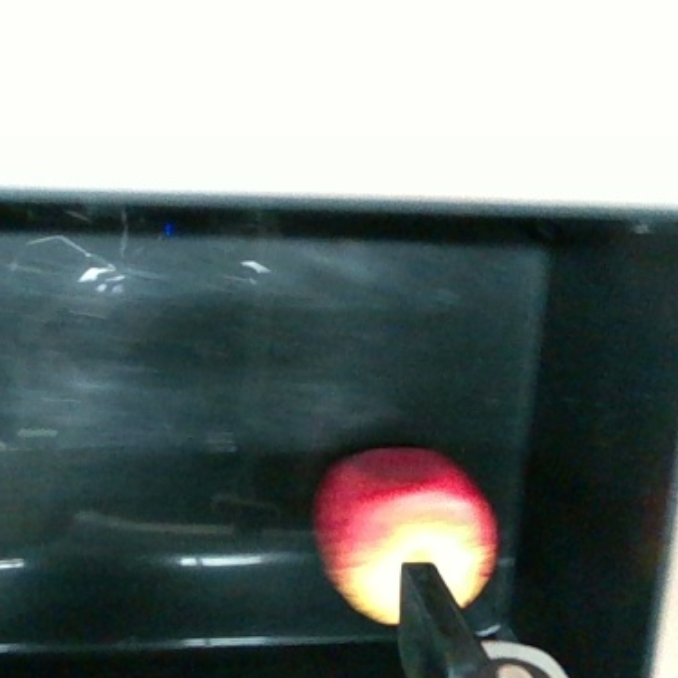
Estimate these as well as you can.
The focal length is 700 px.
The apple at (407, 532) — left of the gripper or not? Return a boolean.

false

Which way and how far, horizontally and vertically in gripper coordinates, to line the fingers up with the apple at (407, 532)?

right 0.079 meters / down 0.038 meters

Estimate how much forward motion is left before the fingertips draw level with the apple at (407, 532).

0.122 meters

